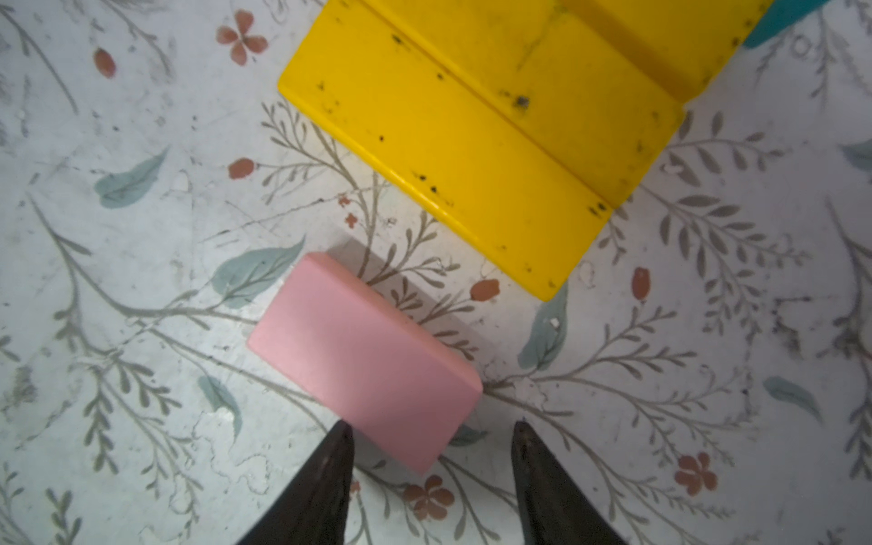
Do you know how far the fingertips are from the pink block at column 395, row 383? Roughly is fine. 1 in
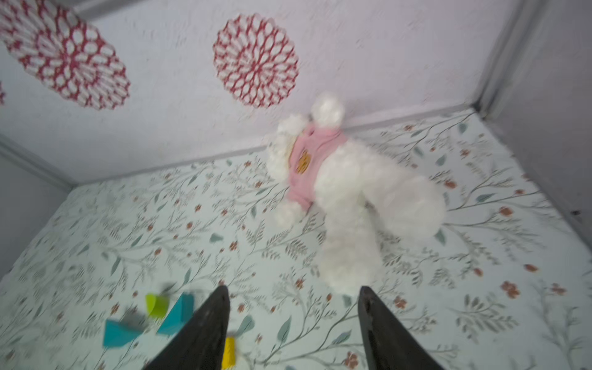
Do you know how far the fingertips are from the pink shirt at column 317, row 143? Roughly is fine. 11 in
